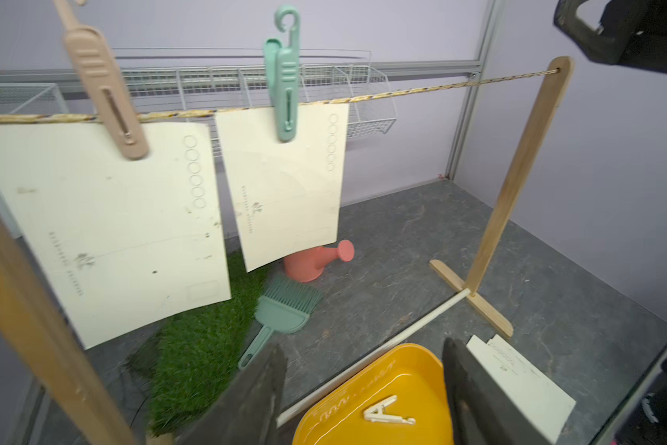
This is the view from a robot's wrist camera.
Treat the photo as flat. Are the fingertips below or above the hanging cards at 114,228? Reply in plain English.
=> In the photo, the fingertips are below the hanging cards at 114,228.
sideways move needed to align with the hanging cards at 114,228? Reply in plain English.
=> Close to 16.1 cm left.
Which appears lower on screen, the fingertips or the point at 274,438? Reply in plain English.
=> The point at 274,438 is lower in the image.
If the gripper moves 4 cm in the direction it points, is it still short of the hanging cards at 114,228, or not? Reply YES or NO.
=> YES
